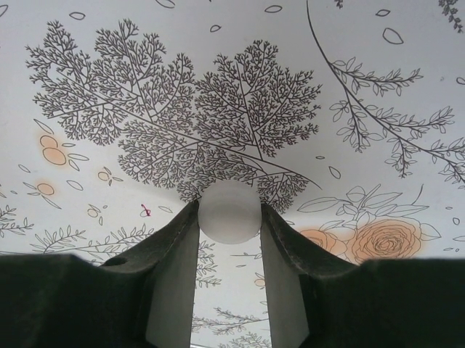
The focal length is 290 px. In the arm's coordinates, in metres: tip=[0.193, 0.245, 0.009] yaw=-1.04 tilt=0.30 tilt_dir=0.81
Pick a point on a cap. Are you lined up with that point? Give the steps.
Cap: at (230, 210)
Where the gripper would land: (230, 209)
Error right in the image ≈ 0.002 m
Error up in the image ≈ 0.011 m
Image right, in the arm's axes = (cos(yaw), sin(yaw)) = (cos(-1.04), sin(-1.04)) = (0.506, -0.862)
Image up, in the arm's axes = (-sin(yaw), cos(yaw)) = (0.862, 0.506)
Move = error right * image right + error up * image up = 0.002 * (0.506, -0.862) + 0.011 * (0.862, 0.506) = (0.010, 0.004) m
Target = tip + move = (0.193, 0.245) + (0.010, 0.004) = (0.203, 0.249) m
Distance to move = sqrt(0.010^2 + 0.004^2) = 0.011 m
Lined up (within 0.02 m)? 0.011 < 0.02, so yes
